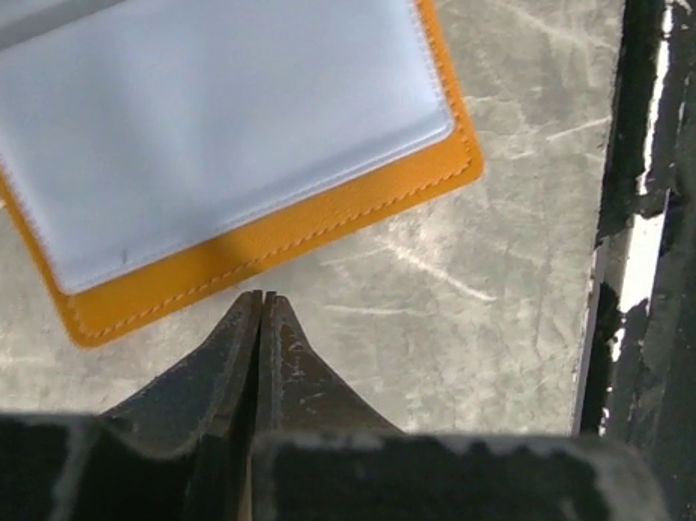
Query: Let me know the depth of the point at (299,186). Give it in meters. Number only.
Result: 0.137
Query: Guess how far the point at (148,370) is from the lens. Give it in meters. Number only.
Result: 0.170
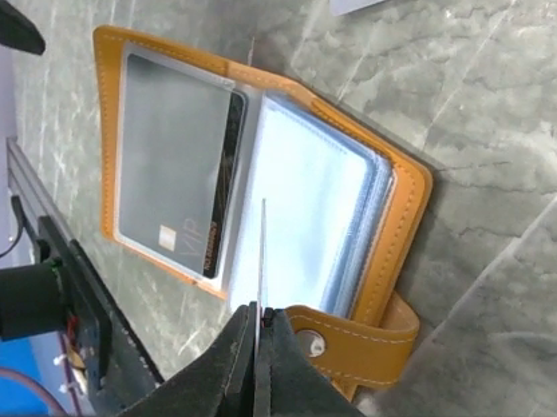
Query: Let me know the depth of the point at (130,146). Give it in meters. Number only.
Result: 0.250
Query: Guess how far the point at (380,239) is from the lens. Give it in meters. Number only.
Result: 0.172
